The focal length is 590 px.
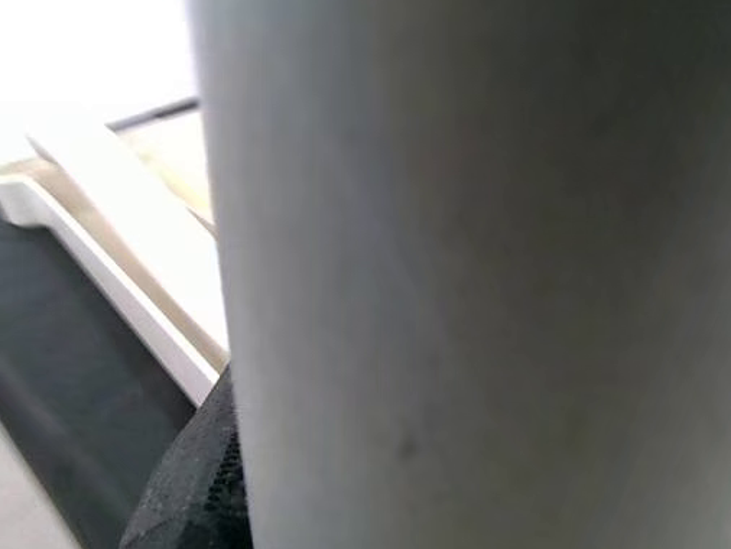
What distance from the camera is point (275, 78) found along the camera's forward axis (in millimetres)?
63

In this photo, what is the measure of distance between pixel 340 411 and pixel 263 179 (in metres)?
0.028

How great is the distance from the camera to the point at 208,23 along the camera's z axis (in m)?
0.068

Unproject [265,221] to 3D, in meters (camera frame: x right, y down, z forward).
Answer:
(-0.012, -0.006, 0.068)

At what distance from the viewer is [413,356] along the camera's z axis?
0.062 m

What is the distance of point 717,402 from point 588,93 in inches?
1.38

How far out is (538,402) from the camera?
0.061m

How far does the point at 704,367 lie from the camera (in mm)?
60

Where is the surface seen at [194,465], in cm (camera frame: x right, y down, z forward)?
(-2.2, 2.4, 7.5)

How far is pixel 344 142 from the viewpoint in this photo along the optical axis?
0.061 meters

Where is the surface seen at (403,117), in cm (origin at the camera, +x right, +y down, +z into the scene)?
(0.4, -1.6, 6.0)

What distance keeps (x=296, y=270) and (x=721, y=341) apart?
0.046 metres

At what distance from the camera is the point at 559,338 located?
0.060 meters

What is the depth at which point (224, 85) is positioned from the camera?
0.223 ft

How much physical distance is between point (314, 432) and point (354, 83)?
0.128 feet

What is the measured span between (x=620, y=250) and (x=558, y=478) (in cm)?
2.5

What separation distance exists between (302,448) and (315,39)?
1.79 inches

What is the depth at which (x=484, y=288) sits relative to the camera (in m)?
0.060
